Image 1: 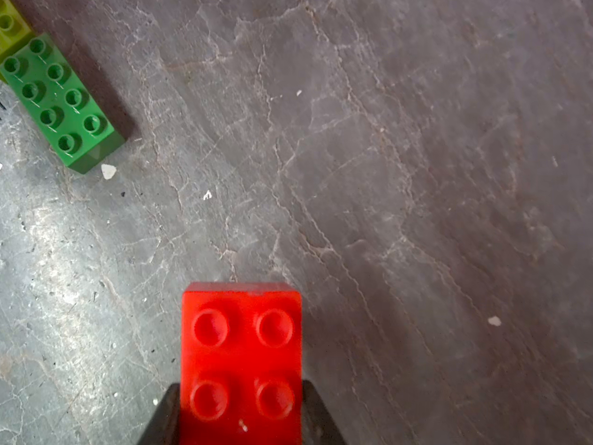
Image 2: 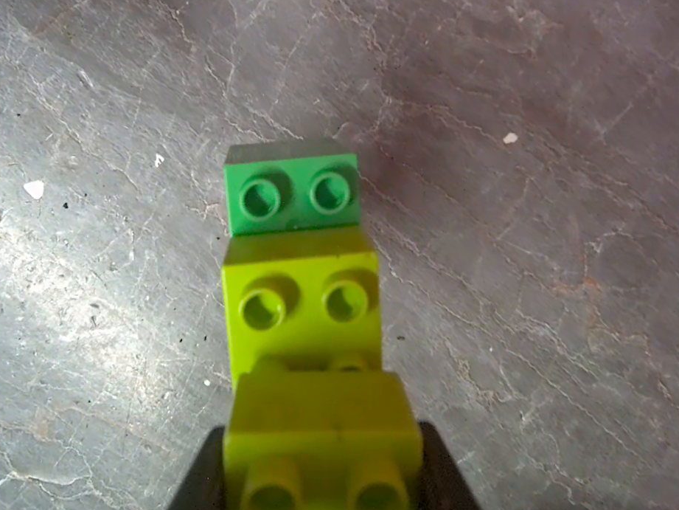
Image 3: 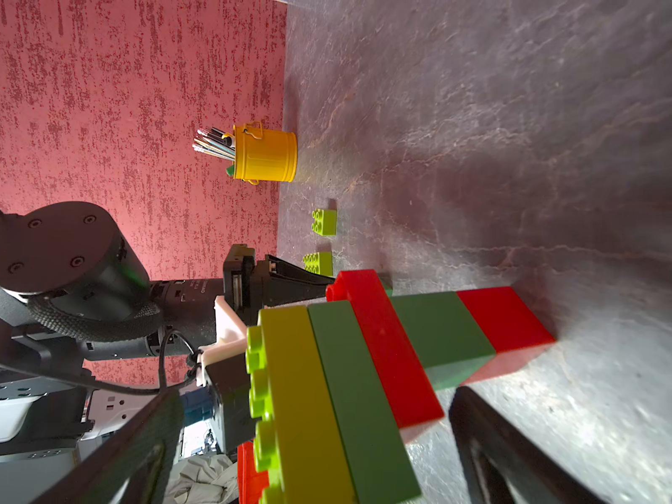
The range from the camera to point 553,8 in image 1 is 23.6 centimeters.
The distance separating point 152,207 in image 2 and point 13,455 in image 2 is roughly 14.2 centimeters.
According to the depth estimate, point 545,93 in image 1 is 23.1 centimeters from the camera.
